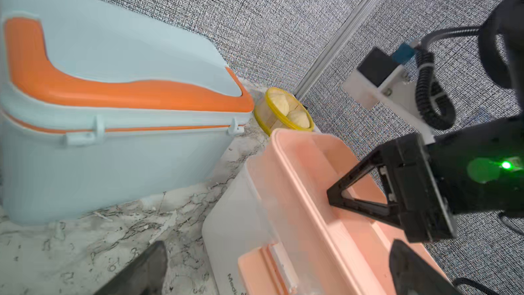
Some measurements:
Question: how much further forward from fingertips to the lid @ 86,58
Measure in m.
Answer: 0.104 m

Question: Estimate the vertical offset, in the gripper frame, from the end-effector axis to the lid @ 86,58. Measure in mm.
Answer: up: 56 mm

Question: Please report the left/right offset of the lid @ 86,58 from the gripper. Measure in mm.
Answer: left: 137 mm

